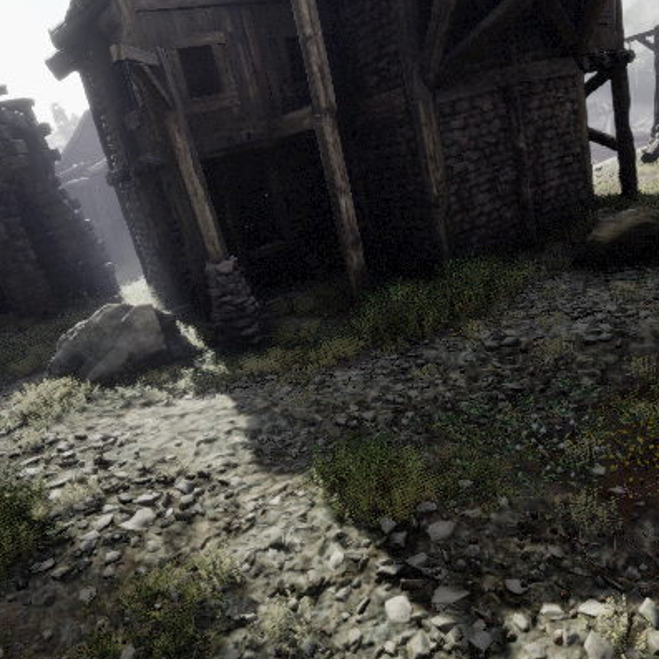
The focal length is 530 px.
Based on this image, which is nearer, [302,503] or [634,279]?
[302,503]

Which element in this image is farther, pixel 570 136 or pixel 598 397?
pixel 570 136

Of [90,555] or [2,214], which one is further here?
[2,214]

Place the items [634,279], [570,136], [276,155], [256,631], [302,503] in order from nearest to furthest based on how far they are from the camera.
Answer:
[256,631] < [302,503] < [634,279] < [570,136] < [276,155]

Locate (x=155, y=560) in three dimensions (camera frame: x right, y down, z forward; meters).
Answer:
(-1.52, 2.05, 4.76)

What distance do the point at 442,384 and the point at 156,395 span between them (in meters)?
4.50

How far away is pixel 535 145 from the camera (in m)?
12.7

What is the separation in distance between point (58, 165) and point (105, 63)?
2326 cm

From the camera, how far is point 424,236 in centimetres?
1236

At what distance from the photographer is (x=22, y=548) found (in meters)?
4.73

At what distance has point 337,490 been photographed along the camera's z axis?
17.3ft

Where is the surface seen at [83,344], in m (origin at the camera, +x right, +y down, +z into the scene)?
(-4.29, 0.30, 9.79)

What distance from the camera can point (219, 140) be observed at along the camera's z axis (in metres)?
11.9

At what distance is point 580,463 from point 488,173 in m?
8.87

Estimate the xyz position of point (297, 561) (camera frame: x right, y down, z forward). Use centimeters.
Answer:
(-26, 202, 454)

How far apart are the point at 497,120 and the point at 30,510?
1152 centimetres

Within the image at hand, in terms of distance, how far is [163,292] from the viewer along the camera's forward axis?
15112 mm

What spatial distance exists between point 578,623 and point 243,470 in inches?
148

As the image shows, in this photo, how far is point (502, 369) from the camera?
7.41 m

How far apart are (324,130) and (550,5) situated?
5.77 meters

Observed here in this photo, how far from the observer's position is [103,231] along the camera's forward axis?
3276 cm

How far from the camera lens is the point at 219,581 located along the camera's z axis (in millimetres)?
4395

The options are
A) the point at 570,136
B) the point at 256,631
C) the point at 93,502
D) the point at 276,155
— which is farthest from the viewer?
the point at 276,155
